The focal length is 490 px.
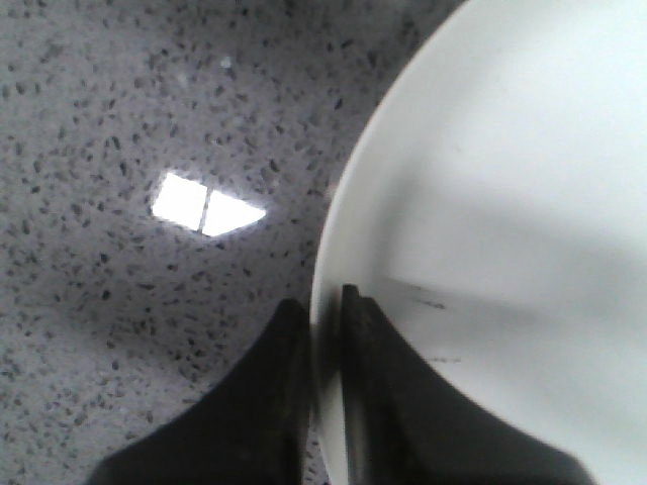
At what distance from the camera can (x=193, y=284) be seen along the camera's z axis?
12.4cm

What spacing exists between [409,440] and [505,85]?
0.085 m

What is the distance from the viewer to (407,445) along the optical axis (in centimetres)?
6.3

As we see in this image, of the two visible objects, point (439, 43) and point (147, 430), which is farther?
point (147, 430)

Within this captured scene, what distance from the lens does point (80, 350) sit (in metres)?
0.127

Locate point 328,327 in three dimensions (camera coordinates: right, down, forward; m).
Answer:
(0.001, 0.026, 0.121)

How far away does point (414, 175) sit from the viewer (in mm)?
120

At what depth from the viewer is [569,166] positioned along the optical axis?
120 millimetres

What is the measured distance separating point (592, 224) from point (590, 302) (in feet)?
0.065

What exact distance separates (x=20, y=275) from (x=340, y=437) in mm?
88

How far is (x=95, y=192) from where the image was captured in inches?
4.72

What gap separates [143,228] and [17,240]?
0.101 ft

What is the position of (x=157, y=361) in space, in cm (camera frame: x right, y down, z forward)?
(-4.3, 3.6, 12.8)

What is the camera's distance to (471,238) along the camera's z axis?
124 millimetres

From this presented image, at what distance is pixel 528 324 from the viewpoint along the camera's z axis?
0.127 meters

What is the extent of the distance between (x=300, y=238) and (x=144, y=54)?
2.20 inches

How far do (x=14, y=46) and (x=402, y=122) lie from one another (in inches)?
3.55

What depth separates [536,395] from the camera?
12.9 centimetres

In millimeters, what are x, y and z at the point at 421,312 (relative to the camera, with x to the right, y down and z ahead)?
(25, 24, 127)
